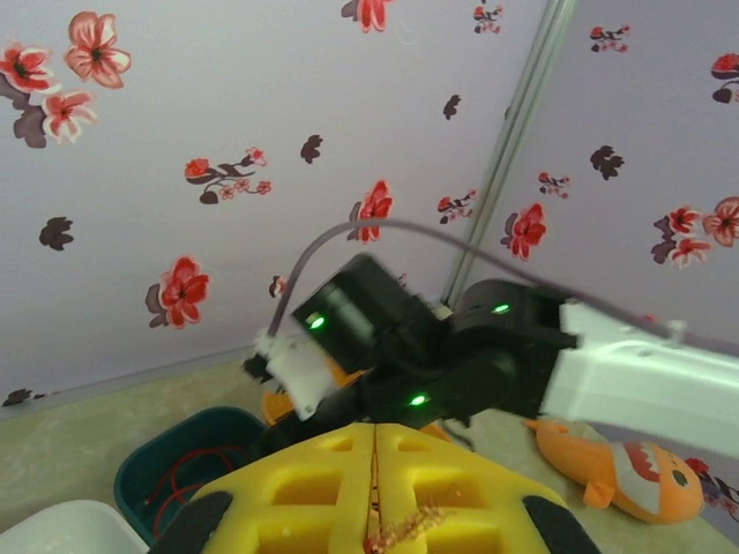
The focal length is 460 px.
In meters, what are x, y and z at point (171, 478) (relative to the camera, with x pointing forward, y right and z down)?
(0.511, -0.225, 0.229)

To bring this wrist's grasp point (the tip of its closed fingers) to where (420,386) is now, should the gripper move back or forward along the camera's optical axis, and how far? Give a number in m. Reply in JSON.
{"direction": "forward", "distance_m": 0.183}

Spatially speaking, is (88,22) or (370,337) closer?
(370,337)

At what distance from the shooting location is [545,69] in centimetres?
79.8

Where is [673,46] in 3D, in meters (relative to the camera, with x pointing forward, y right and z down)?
(0.661, 0.447, -0.338)

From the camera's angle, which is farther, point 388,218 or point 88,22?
point 388,218

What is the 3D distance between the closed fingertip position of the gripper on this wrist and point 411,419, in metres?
0.209

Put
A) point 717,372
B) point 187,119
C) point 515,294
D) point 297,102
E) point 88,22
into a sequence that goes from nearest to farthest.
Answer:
point 717,372 → point 515,294 → point 88,22 → point 187,119 → point 297,102

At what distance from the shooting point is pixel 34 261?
20.06 inches

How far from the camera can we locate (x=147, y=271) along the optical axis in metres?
0.597

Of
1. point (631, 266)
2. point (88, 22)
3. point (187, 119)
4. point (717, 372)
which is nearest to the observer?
point (717, 372)

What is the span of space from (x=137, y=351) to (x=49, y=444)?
6.22 inches

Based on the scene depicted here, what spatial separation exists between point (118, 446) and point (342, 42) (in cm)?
58.0

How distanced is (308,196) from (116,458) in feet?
1.394

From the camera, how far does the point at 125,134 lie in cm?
50.0

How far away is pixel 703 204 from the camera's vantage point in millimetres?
660

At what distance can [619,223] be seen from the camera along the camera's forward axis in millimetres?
755

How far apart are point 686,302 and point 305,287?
23.87 inches

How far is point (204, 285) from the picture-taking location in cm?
66.0

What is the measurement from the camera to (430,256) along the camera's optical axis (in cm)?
94.6

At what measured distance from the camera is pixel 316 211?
28.04 inches

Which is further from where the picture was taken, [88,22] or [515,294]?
[88,22]

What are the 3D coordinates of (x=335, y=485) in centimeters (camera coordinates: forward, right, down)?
(7.0, -0.5, 3.3)

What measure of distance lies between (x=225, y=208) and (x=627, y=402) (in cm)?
52.5

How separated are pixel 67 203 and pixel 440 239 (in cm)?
65.0

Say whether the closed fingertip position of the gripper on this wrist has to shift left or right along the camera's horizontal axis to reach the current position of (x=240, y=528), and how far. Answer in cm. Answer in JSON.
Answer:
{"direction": "left", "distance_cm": 1.7}

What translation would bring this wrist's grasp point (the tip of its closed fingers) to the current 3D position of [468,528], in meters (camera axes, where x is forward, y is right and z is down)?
(-0.038, 0.012, 0.002)
